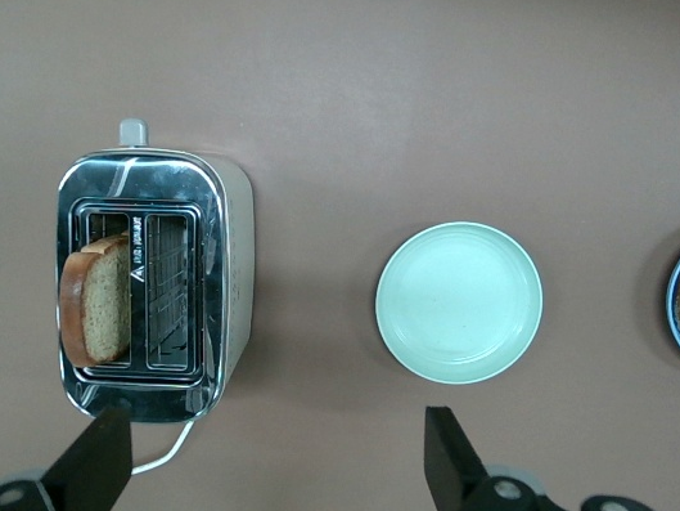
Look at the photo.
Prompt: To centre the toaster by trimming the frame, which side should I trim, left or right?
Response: right

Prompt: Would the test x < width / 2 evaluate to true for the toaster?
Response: yes

